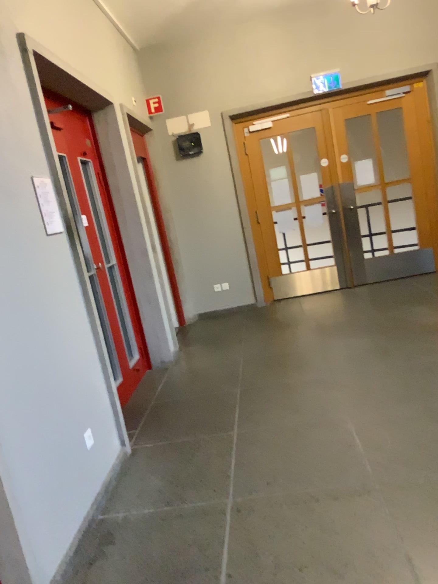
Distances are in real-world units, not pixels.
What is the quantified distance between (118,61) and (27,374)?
12.6 feet

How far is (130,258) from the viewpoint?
4.33 m

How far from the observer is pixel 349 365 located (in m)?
3.70

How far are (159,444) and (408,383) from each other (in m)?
1.67

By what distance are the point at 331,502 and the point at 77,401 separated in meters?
1.30

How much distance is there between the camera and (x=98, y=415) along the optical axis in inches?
105

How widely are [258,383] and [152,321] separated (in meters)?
1.24

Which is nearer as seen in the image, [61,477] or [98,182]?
[61,477]

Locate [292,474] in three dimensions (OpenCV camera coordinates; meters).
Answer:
(0.37, 0.95, 2.42)

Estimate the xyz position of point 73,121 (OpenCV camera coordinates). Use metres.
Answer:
(-1.10, -1.25, 3.66)

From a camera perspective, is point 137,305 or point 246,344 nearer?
point 137,305

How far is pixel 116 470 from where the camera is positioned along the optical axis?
276 centimetres

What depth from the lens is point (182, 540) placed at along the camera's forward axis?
6.89 feet

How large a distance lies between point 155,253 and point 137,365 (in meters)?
1.07

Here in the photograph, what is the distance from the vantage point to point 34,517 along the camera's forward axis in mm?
1850

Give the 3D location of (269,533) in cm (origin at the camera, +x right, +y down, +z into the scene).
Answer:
(22, 104, 203)

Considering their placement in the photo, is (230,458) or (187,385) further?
(187,385)

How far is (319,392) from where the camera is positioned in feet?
10.9

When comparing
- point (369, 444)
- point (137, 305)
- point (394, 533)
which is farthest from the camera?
point (137, 305)

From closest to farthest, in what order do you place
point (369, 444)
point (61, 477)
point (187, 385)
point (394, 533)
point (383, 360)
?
1. point (394, 533)
2. point (61, 477)
3. point (369, 444)
4. point (383, 360)
5. point (187, 385)

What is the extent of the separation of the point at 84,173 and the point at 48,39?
1.08 m

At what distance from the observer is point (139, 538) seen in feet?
7.11

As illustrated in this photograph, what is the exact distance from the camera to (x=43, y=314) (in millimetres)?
2256
